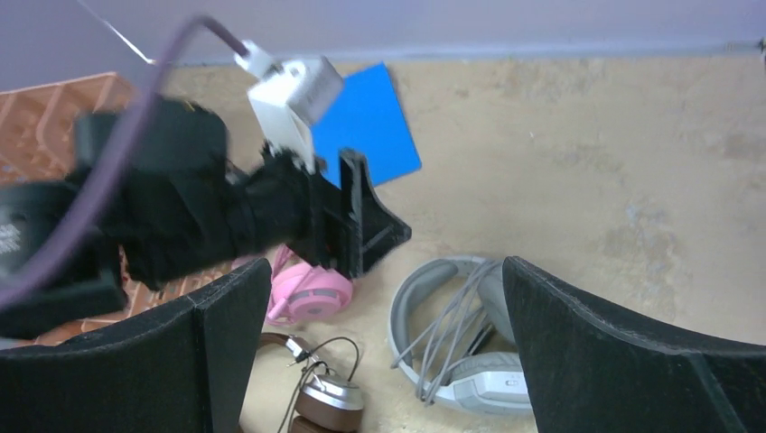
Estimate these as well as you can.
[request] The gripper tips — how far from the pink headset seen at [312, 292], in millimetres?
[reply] roughly 341 millimetres
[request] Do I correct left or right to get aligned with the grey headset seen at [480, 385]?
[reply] right
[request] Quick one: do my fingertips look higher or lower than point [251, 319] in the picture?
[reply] higher
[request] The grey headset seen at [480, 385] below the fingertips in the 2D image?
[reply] yes
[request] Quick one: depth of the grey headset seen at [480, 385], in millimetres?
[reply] roughly 383 millimetres
